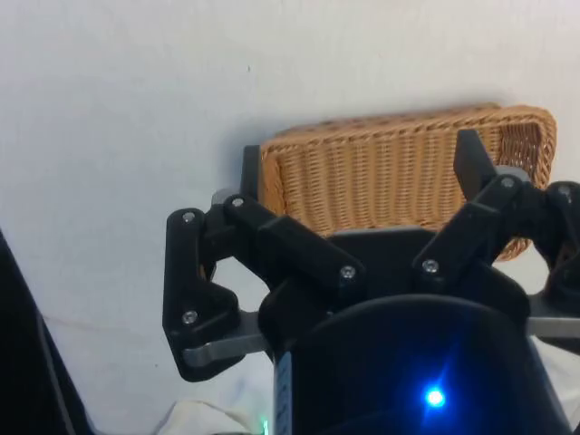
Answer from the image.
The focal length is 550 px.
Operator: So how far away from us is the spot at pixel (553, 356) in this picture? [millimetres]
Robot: 821 millimeters
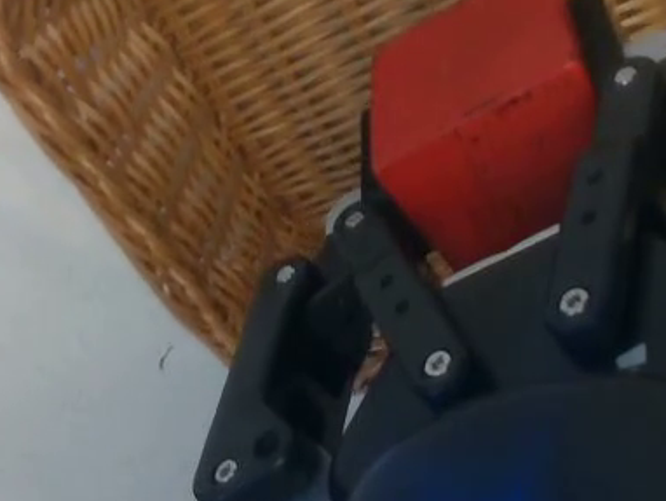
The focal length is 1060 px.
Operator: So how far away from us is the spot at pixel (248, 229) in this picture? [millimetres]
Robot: 381 millimeters
